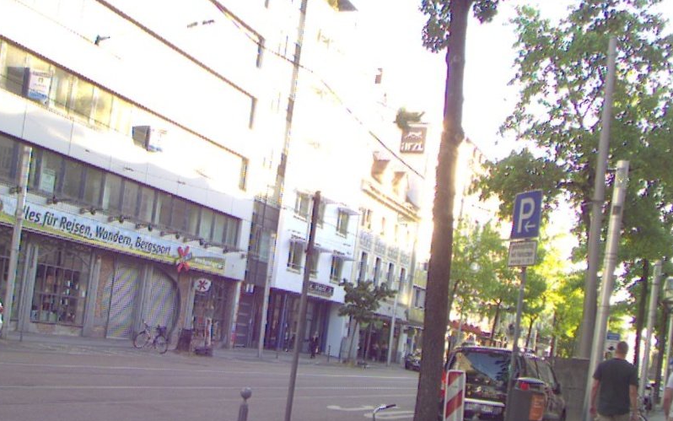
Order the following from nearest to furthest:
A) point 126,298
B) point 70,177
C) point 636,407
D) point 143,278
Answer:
point 636,407
point 70,177
point 143,278
point 126,298

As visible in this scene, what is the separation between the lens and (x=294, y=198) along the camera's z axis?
49.3 metres

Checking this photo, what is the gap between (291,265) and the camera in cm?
4954

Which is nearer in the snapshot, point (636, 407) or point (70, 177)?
point (636, 407)

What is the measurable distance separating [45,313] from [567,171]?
76.3 feet

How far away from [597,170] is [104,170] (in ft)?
59.7

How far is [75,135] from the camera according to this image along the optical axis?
31348 mm

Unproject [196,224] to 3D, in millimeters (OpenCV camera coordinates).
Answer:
(-6818, 658, 40267)

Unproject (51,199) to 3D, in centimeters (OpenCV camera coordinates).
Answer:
(-1063, -46, 3022)

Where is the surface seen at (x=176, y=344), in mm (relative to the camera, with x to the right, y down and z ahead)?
(-7709, 6187, 39266)

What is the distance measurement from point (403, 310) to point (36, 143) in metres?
43.6

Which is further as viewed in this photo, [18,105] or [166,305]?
[166,305]

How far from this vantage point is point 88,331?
3319 centimetres

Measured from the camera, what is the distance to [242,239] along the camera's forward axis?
43.4 metres

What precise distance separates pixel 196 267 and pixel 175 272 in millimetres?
1133

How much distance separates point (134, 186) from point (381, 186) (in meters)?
31.3

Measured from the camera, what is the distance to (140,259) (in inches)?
1431

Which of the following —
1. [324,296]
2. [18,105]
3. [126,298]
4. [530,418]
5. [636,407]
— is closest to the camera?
[530,418]

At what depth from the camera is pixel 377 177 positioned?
214ft

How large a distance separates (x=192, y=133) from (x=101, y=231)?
26.4ft

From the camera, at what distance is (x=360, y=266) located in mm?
59215

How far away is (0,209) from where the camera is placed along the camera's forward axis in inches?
1094

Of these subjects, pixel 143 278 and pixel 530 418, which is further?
pixel 143 278
